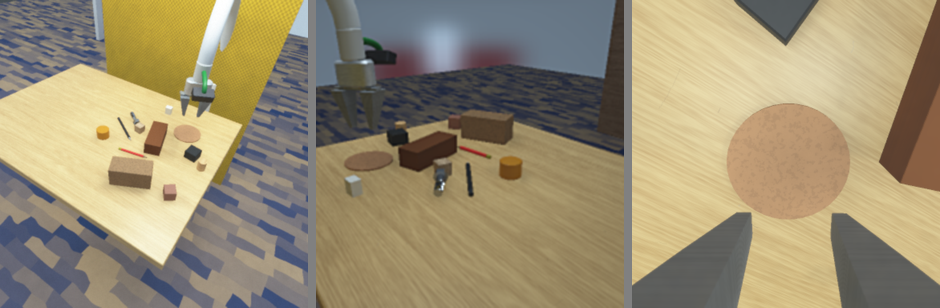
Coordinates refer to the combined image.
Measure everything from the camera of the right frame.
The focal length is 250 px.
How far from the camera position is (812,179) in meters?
0.208

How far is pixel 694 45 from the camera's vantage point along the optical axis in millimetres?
179

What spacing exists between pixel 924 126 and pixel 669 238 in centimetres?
22.8

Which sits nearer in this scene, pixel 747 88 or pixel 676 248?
pixel 747 88

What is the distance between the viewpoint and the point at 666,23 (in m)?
0.175

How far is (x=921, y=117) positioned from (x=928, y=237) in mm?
136

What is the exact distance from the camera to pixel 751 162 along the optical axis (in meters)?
0.203

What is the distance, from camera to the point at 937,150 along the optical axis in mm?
158

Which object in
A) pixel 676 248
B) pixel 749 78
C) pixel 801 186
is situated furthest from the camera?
pixel 676 248

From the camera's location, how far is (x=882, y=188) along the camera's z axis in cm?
21.4

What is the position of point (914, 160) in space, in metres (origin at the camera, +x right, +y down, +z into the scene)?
(0.085, 0.004, 0.161)

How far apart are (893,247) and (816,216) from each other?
0.275ft

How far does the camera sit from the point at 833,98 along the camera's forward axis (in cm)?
19.0

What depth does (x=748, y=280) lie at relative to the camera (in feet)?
0.809

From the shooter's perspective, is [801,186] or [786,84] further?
[801,186]

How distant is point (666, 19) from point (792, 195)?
15.9 cm

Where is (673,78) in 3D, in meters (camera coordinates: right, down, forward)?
(-0.082, -0.056, 0.186)
